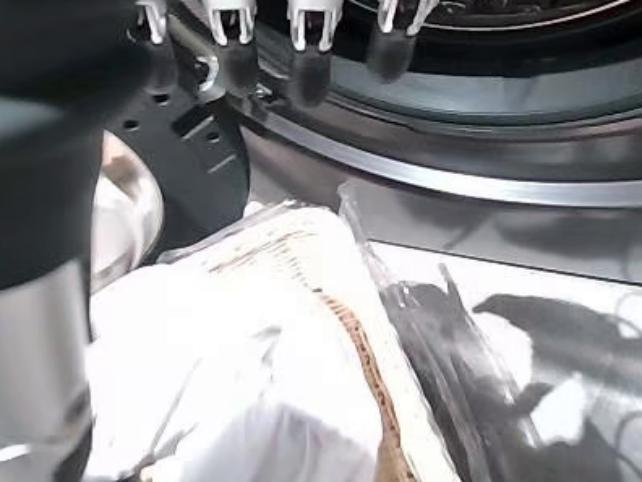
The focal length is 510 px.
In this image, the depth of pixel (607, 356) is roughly 61.0 cm.
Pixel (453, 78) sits 40.4 cm from the camera.
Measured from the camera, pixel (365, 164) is 50.7 cm away.
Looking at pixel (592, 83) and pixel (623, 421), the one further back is pixel (623, 421).
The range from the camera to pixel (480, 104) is 39.5 cm.
